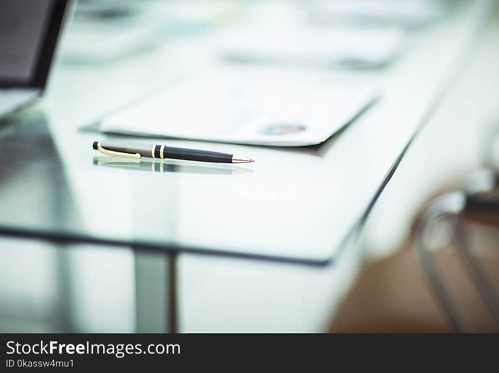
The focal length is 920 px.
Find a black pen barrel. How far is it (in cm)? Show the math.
Pixel: (196, 155)
Opposite edges: (163, 151), (231, 158)
Size in the image = sqrt((231 - 163)**2 + (158 - 151)**2) = 68 px
True size ~ 5.8 cm
Depth = focal length * true size / size in the image = 920 * 5.8 / 68 = 78.5 cm
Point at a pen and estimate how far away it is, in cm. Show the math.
Pixel: (165, 153)
Opposite edges: (92, 146), (253, 160)
Size in the image = sqrt((253 - 92)**2 + (160 - 146)**2) = 162 px
True size ~ 13.7 cm
Depth = focal length * true size / size in the image = 920 * 13.7 / 162 = 77.8 cm
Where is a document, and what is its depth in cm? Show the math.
Pixel: (246, 110)
Opposite edges: (101, 121), (376, 96)
Size in the image = sqrt((376 - 101)**2 + (121 - 96)**2) = 276 px
True size ~ 27.3 cm
Depth = focal length * true size / size in the image = 920 * 27.3 / 276 = 91.0 cm
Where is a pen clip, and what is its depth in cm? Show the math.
Pixel: (117, 153)
Opposite edges: (97, 148), (139, 158)
Size in the image = sqrt((139 - 97)**2 + (158 - 148)**2) = 43 px
True size ~ 3.7 cm
Depth = focal length * true size / size in the image = 920 * 3.7 / 43 = 79.2 cm
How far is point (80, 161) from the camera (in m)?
0.787
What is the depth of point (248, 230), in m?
0.667
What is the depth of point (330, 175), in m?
0.750
